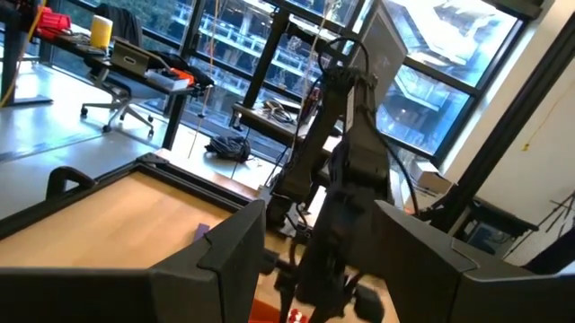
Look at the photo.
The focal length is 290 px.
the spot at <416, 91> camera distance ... 3.451 meters
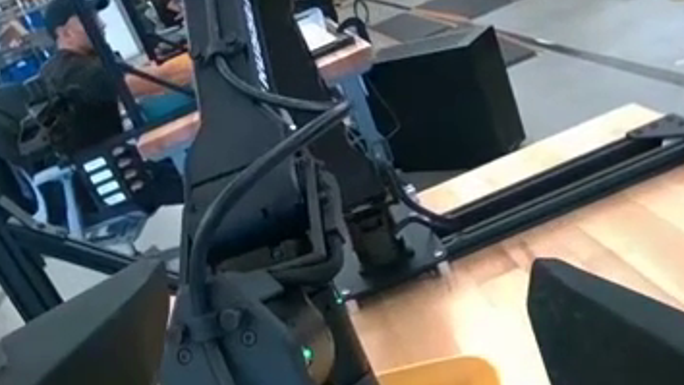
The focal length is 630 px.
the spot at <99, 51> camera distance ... 1.928 meters
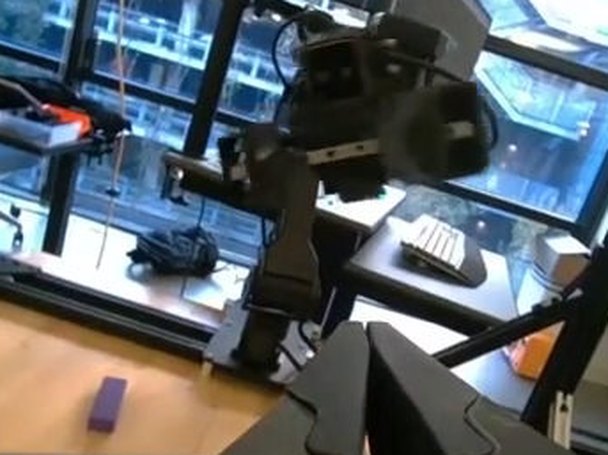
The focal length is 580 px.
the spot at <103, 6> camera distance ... 3.534 meters
